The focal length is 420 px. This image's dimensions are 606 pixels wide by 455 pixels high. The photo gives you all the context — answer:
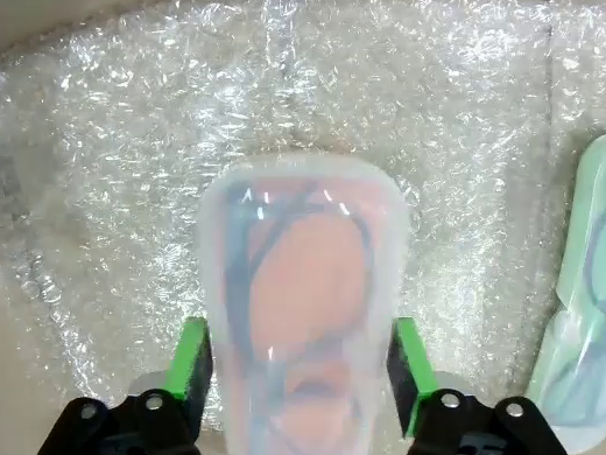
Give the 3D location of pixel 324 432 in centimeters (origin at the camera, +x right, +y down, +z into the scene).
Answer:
(0.8, 7.4, 14.0)

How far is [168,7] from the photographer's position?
0.377 feet

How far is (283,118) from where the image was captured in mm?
134

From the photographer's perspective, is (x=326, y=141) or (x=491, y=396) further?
(x=491, y=396)

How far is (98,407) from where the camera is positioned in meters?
0.092

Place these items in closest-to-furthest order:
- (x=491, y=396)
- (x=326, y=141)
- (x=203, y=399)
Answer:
(x=203, y=399), (x=326, y=141), (x=491, y=396)

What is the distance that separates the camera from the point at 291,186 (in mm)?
122

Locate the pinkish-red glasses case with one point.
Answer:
(303, 301)

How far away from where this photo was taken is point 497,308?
16.3 cm

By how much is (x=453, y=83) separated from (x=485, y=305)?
0.091 m

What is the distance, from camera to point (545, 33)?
0.121 meters

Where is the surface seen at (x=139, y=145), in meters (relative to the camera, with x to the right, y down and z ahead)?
(-0.056, -0.028, 0.135)

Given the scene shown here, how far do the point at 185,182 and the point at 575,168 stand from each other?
0.147 meters

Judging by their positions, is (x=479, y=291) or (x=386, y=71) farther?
(x=479, y=291)

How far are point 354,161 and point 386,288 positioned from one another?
0.042m

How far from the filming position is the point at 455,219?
0.487 ft

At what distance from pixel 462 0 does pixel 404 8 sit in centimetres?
2.0

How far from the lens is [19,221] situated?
0.139m
